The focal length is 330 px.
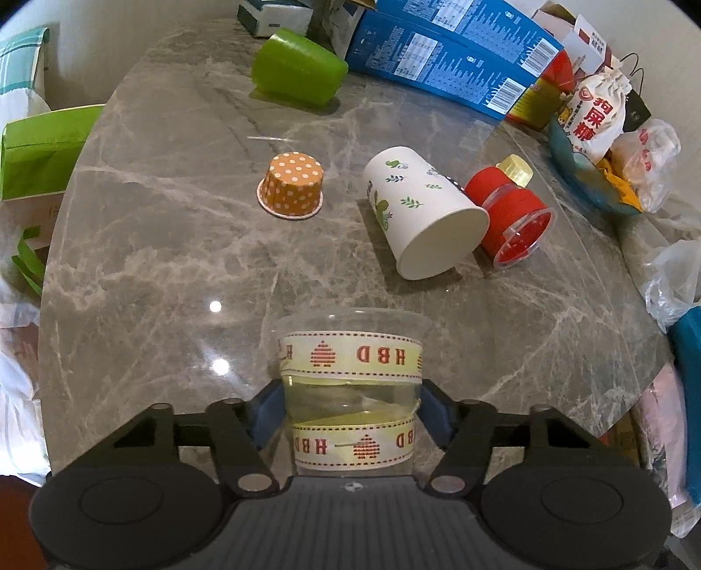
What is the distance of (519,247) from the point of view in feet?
0.88

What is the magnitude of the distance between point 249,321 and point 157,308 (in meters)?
0.06

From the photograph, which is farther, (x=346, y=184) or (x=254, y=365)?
(x=346, y=184)

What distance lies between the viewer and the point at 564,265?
0.33m

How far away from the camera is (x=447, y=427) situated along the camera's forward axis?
10.4cm

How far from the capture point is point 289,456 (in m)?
0.15

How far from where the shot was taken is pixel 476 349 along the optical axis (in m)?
0.23

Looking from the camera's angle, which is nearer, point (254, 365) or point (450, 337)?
point (254, 365)

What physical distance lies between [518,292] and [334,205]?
0.588ft

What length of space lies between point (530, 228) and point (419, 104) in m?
0.26

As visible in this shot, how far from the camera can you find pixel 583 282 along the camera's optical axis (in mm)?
330

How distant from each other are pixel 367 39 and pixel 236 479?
0.47 meters

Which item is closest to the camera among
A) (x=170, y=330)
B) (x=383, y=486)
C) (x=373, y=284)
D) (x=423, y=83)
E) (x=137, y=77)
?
(x=383, y=486)

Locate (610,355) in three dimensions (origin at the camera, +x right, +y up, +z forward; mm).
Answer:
(308, -52, 294)

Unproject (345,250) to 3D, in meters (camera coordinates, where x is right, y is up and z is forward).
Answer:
(-0.003, 0.042, 0.224)

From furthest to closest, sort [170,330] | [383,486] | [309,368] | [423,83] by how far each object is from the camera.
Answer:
[423,83], [170,330], [309,368], [383,486]

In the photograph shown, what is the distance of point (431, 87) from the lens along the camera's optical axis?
0.41 meters

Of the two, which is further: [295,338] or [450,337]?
[450,337]

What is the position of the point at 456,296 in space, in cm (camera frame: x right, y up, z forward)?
(8.1, 1.1, 24.0)

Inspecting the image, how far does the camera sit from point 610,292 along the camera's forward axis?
35.3 centimetres

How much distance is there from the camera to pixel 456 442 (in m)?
0.08

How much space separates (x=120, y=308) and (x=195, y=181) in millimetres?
110

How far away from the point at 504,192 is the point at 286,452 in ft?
0.80
